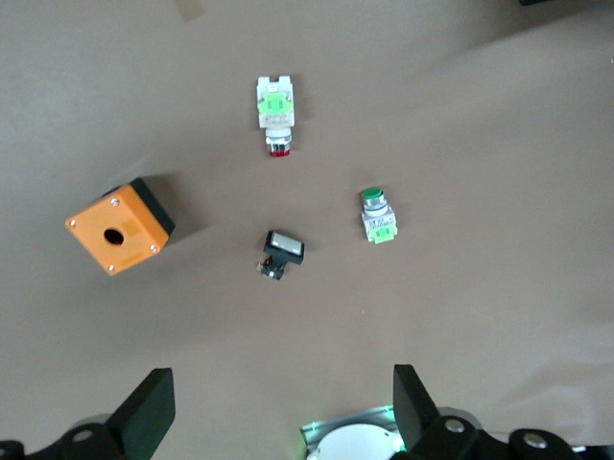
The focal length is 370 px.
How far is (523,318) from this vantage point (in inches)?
22.17

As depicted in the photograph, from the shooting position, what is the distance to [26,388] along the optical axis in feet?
1.91

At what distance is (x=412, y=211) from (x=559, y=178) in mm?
188

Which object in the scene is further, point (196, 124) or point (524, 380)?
point (524, 380)

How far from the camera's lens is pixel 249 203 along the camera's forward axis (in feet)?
1.51

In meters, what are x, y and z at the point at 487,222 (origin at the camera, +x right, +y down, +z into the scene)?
(0.234, -0.015, 0.486)

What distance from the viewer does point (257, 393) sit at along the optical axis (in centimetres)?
61.0

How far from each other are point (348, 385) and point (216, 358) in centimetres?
22.0

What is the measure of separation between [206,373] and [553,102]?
0.60 metres

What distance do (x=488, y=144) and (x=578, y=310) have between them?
322 millimetres

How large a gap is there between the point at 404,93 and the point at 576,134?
21.7cm

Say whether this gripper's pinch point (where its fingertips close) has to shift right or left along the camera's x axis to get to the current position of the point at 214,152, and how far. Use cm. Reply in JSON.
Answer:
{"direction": "left", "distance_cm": 10.0}

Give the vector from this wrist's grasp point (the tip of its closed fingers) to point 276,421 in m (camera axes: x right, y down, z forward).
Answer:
(-0.047, 0.263, 0.479)

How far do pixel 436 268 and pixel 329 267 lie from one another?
0.15 meters

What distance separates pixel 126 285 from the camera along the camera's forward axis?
0.51m

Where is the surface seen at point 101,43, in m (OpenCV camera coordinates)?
(-0.213, -0.194, 0.375)

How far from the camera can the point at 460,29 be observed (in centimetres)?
38.4

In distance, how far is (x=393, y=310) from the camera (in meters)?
0.55

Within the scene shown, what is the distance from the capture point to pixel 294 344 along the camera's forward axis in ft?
1.86

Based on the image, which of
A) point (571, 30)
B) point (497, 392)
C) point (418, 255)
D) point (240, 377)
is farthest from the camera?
point (497, 392)

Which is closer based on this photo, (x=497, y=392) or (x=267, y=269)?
(x=267, y=269)

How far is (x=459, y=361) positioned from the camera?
0.60 m

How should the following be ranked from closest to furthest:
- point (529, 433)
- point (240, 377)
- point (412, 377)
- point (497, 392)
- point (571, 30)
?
point (529, 433)
point (412, 377)
point (571, 30)
point (240, 377)
point (497, 392)

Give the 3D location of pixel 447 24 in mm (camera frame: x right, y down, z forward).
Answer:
(142, -217, 381)

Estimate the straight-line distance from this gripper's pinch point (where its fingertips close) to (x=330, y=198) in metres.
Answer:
0.32

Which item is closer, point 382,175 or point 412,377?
point 412,377

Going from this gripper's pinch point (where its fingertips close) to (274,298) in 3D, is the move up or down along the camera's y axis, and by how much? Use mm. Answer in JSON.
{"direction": "down", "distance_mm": 29}
